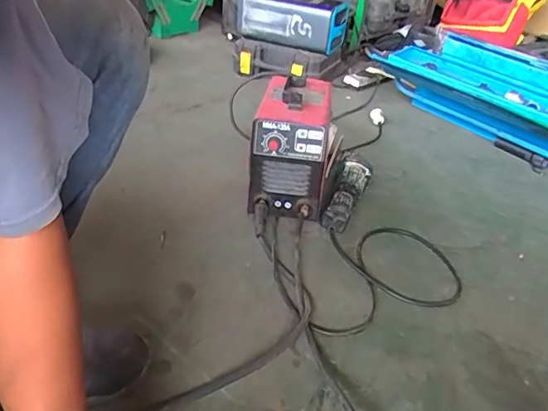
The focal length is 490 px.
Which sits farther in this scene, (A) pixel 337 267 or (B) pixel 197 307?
(A) pixel 337 267

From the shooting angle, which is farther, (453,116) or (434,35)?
(434,35)

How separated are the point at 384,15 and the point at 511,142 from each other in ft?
2.674

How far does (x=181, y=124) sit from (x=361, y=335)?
819mm

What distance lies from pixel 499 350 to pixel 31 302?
63.9cm

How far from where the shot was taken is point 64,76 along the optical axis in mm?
344

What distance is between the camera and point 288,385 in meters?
0.627

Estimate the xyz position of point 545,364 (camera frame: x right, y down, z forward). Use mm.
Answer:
(393, 229, 700)

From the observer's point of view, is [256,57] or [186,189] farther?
[256,57]

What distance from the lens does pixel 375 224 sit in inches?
37.45

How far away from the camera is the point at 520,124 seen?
3.688 ft

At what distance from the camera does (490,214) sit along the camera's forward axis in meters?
1.034

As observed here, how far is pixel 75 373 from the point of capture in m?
0.385

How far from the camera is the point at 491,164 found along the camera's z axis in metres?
1.186

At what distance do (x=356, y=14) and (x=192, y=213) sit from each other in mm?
1225

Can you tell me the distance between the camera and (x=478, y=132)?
1357 millimetres

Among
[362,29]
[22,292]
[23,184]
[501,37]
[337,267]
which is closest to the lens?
[23,184]

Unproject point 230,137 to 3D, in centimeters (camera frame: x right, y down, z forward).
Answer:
(-10.6, -16.5, 117.2)

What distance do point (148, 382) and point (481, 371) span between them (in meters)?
0.452

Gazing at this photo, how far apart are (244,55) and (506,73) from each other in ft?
2.558

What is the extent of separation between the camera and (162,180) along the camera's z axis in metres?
1.037

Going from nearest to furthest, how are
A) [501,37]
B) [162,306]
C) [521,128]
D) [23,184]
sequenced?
[23,184] < [162,306] < [521,128] < [501,37]

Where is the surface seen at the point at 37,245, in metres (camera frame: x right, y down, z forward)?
(-0.171, 0.029, 0.350)
